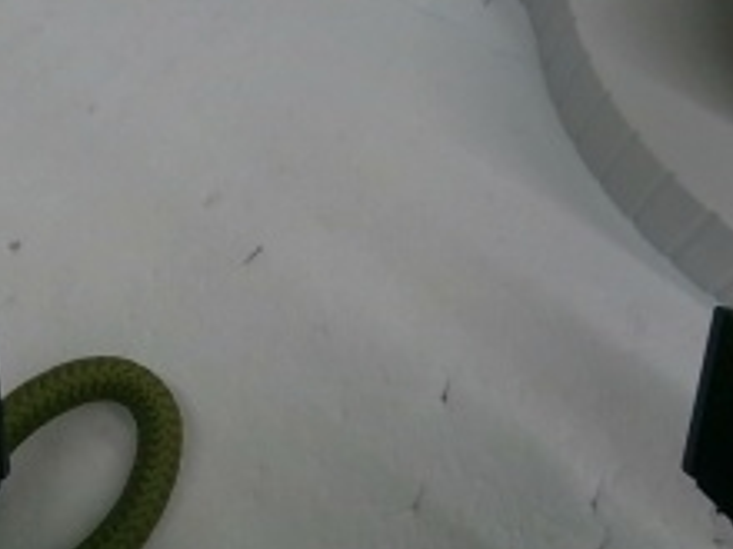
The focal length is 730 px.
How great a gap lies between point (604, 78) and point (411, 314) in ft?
0.200

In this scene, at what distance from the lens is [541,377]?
0.128 meters

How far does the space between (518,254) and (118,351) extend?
7.5 cm

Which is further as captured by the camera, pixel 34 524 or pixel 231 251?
pixel 231 251

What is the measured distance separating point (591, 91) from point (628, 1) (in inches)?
0.91

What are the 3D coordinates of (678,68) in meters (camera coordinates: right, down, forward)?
(0.059, -0.039, 0.150)

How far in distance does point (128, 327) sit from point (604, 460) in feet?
0.270

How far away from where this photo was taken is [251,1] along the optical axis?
167 mm

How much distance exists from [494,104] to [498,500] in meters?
0.083

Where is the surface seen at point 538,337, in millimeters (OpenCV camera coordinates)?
(29, 11, 132)

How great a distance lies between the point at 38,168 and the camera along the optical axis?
0.447 feet

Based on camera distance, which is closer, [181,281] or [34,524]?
[34,524]

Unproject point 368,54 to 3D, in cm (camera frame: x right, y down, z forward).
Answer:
(0.0, -4.8, 16.2)

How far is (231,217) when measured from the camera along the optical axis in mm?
136

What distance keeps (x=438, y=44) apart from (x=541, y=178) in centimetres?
4.0

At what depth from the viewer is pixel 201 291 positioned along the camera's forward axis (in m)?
0.128

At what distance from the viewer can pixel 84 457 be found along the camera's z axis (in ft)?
0.360

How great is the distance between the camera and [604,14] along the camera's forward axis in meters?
0.156

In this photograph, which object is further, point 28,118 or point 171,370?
point 28,118

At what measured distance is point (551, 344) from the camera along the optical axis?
5.19 inches

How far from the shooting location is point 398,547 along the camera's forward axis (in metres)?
0.110
